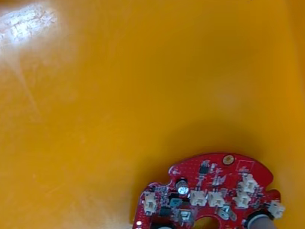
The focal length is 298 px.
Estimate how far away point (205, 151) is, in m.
0.180
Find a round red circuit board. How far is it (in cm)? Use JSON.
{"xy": [207, 210], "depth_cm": 18.0}
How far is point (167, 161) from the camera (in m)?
0.178
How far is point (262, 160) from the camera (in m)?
0.188
